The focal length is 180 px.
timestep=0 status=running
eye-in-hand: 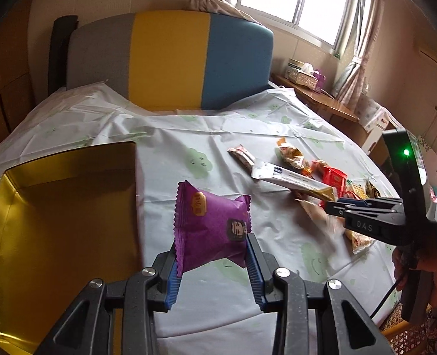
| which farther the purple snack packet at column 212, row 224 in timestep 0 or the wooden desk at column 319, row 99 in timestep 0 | The wooden desk. |
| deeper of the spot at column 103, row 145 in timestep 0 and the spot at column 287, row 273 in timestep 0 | The spot at column 103, row 145 in timestep 0. |
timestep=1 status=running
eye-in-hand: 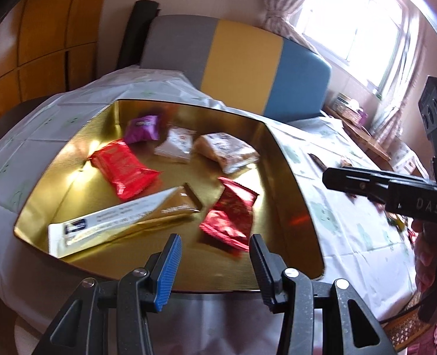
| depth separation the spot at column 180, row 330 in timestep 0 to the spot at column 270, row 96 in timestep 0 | 71.0cm. |
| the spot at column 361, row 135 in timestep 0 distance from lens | 125.7cm. |
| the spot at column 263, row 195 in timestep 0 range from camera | 27.9cm. |
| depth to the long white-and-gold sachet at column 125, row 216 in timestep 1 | 15.6cm. |
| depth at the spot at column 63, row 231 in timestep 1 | 12.8cm. |
